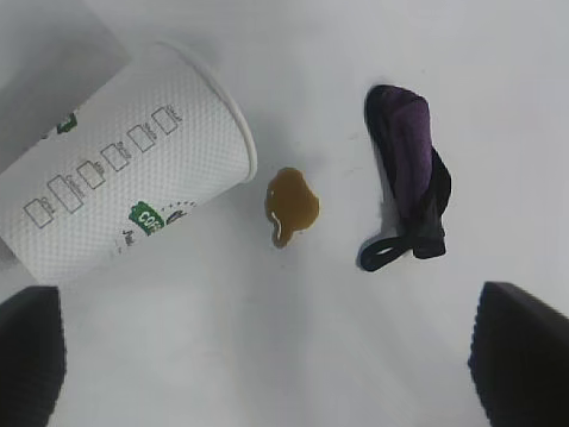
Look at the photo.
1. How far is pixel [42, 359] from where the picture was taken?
Somewhere near 114 mm.
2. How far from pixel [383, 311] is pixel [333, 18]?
I get 214 mm.
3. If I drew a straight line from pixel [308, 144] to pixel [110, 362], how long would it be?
The distance is about 183 mm.
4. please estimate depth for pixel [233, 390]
Roughly 386 mm from the viewpoint.
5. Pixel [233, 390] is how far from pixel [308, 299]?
approx 77 mm
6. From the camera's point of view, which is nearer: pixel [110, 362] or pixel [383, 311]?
Pixel [110, 362] is in front.
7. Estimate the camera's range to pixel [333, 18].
416 mm.
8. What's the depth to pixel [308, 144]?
It's 409 mm away.
